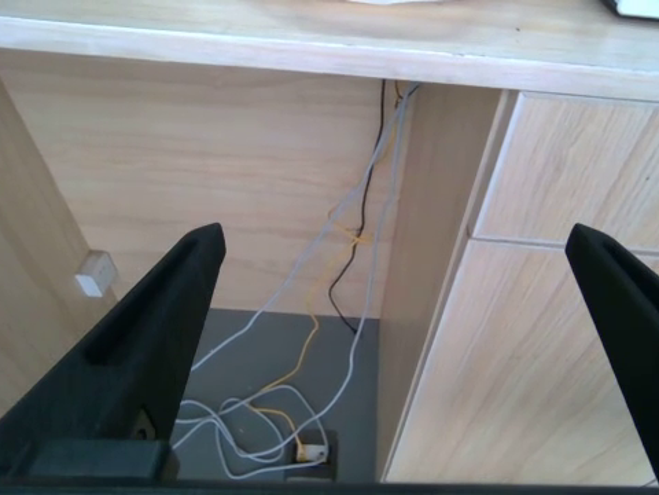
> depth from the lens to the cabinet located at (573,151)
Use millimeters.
Its depth is about 279 millimeters.
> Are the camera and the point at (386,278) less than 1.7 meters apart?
Yes.
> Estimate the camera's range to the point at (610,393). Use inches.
Estimated at 19.7 inches.
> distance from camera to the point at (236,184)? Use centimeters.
Somewhere near 103.5 centimeters.
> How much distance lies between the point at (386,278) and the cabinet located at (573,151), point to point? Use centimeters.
approx 87.3 centimeters
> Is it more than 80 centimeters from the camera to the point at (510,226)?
No.
